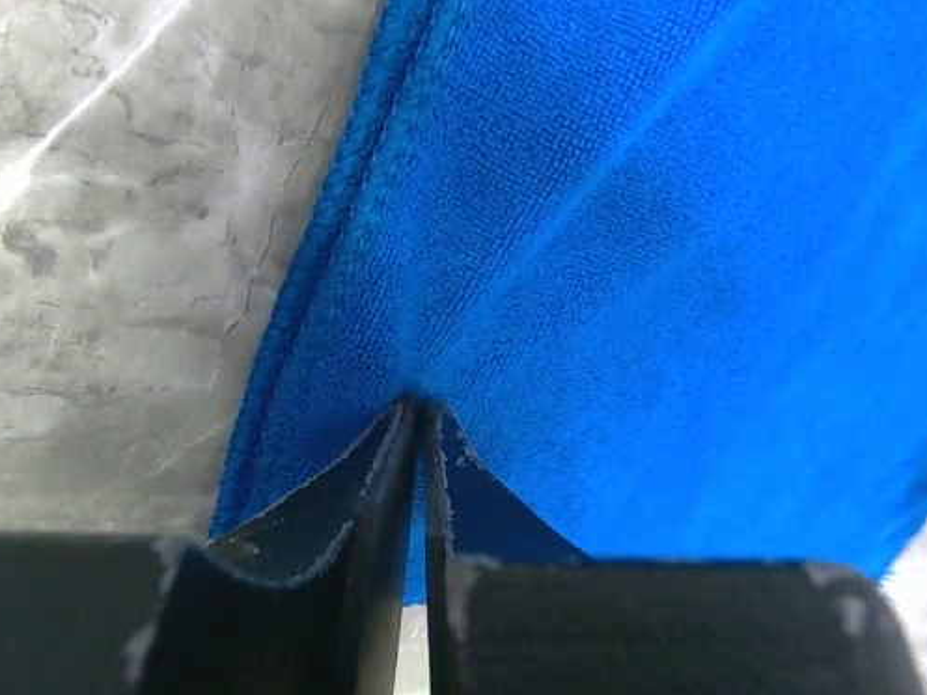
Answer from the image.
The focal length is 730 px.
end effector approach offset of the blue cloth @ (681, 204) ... 35 millimetres
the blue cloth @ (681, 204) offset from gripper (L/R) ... right by 54 millimetres
